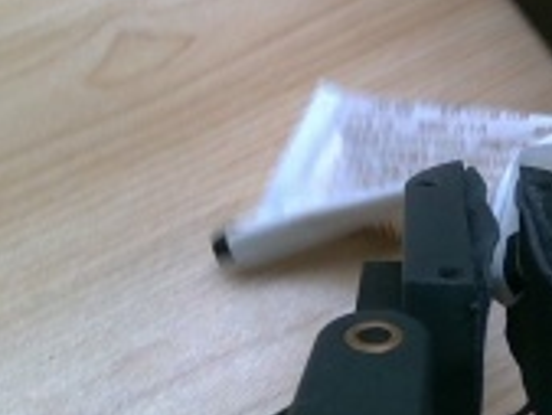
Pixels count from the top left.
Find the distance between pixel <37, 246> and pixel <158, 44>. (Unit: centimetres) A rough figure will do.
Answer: I get 5 cm.
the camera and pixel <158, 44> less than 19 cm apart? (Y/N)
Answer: Y
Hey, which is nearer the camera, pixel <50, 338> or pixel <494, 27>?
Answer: Closer: pixel <50, 338>
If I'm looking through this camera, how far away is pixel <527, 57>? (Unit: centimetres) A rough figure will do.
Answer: 15 cm from the camera.
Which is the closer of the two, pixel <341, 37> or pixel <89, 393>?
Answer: The closer one is pixel <89, 393>.
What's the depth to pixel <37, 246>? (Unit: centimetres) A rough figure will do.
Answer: I'd estimate 13 cm.
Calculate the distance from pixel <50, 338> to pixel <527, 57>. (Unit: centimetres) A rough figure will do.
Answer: Just about 11 cm.
